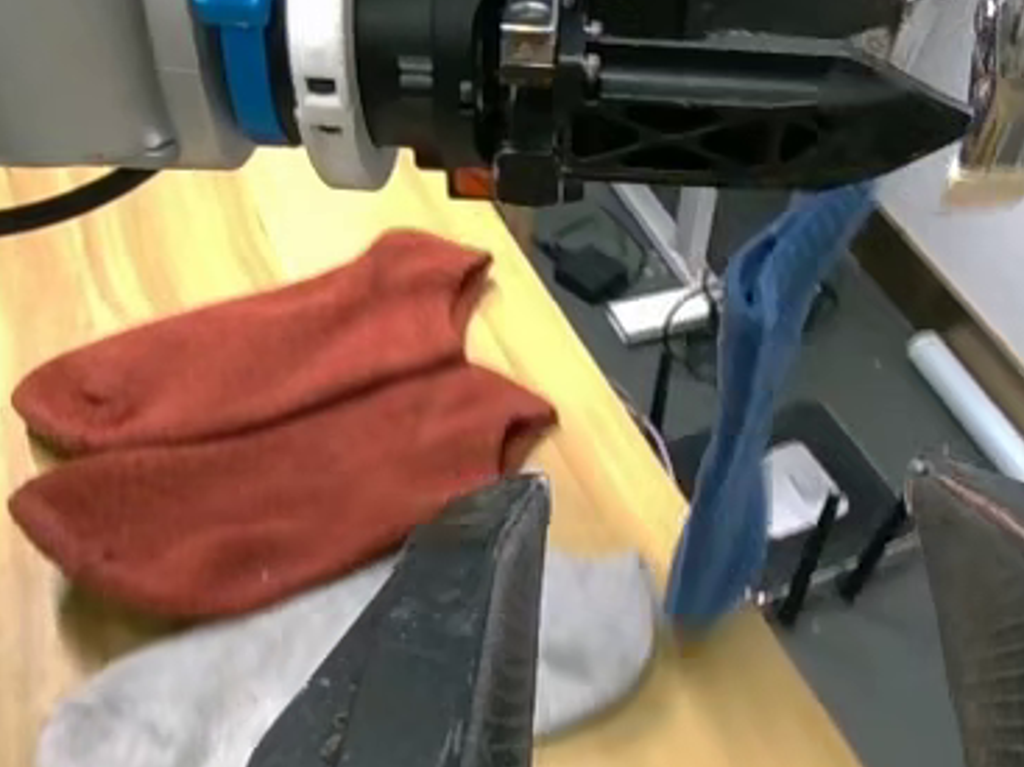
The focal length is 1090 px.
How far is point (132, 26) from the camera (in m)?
0.212
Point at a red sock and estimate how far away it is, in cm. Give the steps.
Location: (238, 363)
Edge pixels: (32, 430), (483, 275)
Span in pixels = √((483 - 32)² + (430 - 275)²) = 477 px
Actual span ≈ 19.1 cm
Distance from the camera = focal length · actual span / span in pixels = 1090 · 19.1 / 477 = 43.6 cm
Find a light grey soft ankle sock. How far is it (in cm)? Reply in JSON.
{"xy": [146, 751], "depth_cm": 31.6}
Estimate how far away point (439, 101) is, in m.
0.212
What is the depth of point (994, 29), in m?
0.202
